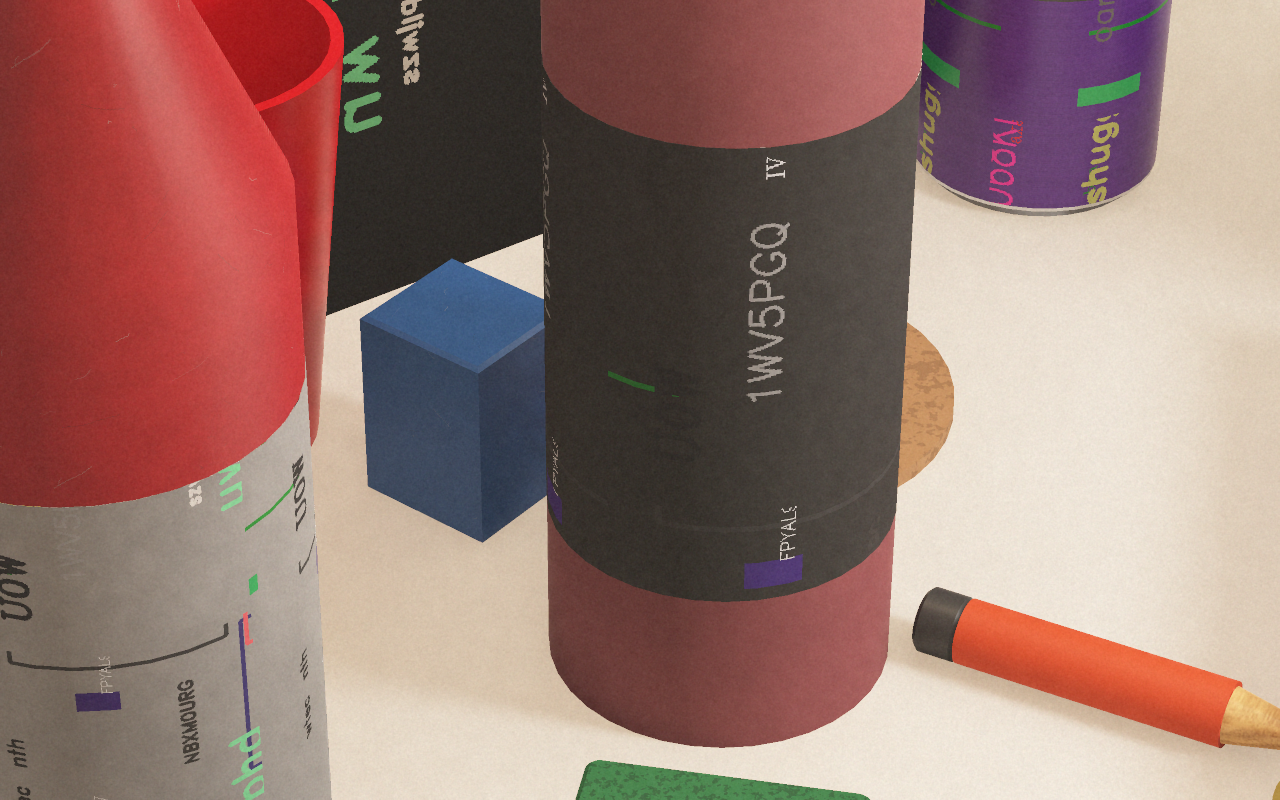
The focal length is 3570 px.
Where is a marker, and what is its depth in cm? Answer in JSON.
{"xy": [1093, 671], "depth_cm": 77.0}
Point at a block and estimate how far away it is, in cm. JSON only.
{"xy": [457, 399], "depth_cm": 80.7}
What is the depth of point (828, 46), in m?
0.674
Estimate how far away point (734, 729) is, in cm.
76.5
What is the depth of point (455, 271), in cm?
83.0
